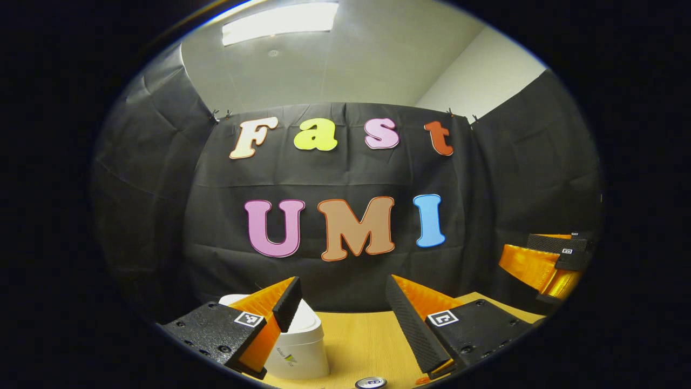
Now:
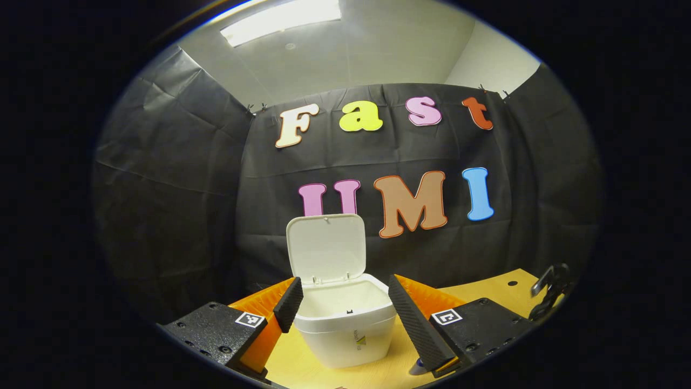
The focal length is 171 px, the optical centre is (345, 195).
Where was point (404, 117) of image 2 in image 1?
[360, 139]
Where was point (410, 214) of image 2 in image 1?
[354, 239]
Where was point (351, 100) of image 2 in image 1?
[311, 116]
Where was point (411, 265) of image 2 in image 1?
[355, 288]
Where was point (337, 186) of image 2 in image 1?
[282, 205]
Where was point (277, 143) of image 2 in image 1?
[231, 154]
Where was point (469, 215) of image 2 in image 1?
[419, 241]
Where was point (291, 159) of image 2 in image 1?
[241, 172]
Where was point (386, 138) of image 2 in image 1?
[338, 159]
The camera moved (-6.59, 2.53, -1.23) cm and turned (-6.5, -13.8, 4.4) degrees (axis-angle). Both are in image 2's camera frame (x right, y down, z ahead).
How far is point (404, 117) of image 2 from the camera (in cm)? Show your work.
Same point in image 1: (360, 139)
Lens distortion: too large to triangulate
Depth ≈ 77.4 cm
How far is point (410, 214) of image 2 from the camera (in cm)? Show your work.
Same point in image 1: (354, 239)
Lens distortion: too large to triangulate
Depth ≈ 70.1 cm
